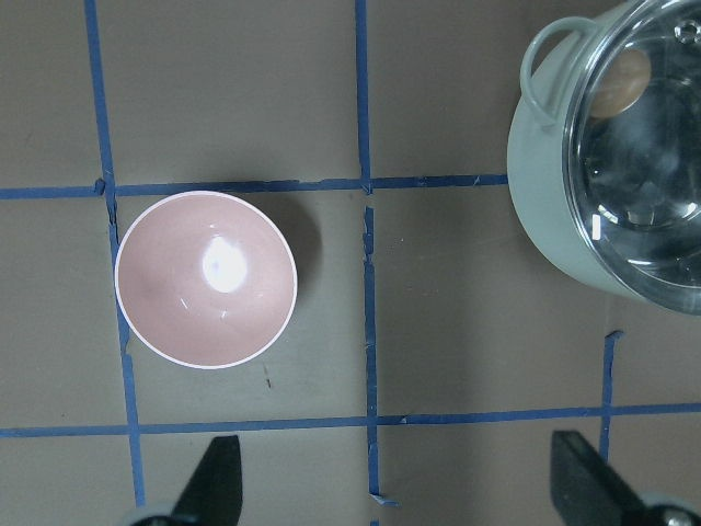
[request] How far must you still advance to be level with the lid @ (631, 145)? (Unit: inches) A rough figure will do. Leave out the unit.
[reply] 11
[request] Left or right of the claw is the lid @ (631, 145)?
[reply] right
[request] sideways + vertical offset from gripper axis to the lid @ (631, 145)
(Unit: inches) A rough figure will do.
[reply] 9 to the right; 5 up
